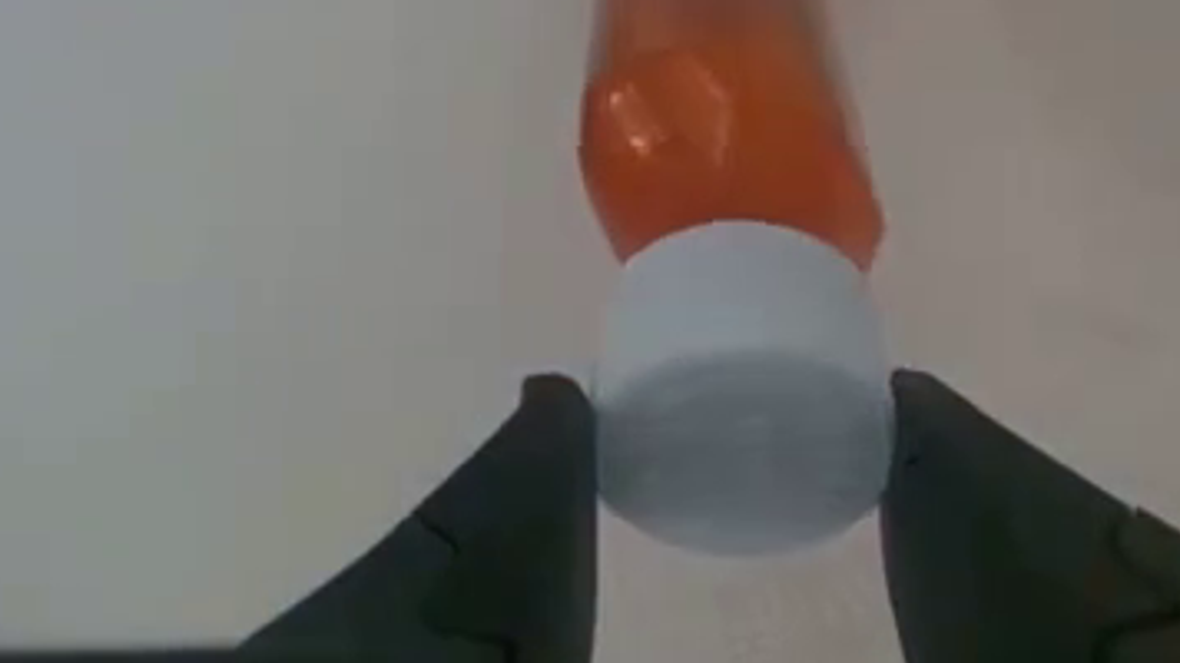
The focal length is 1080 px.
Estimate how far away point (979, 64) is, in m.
0.189
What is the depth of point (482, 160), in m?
0.198
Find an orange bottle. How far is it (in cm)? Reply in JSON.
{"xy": [720, 144], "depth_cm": 10.8}
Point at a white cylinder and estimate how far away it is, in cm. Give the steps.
Pixel: (744, 399)
Endpoints: (744, 223), (744, 551)
Apparent size = 551 - 223 = 328 px
Physical size ≈ 3.0 cm
Depth = focal length · physical size / apparent size = 1080 · 3.0 / 328 = 9.9 cm
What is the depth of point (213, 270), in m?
0.203
